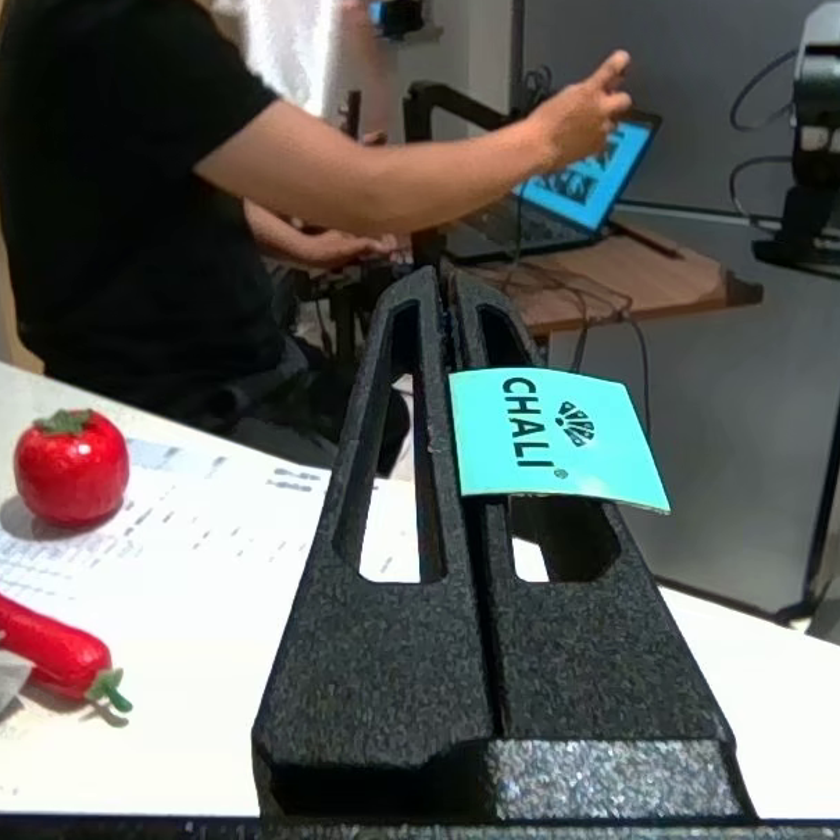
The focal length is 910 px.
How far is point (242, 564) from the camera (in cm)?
56.9
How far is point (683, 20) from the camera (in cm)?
146.2
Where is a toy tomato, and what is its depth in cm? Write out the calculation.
Position in the image: (71, 460)
Edge pixels: (71, 411), (71, 526)
Size in pixels = 526 − 411 = 115 px
Real size ≈ 7.7 cm
Distance = focal length × real size ÷ size in pixels = 910 × 7.7 ÷ 115 = 60.9 cm
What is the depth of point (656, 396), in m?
1.794
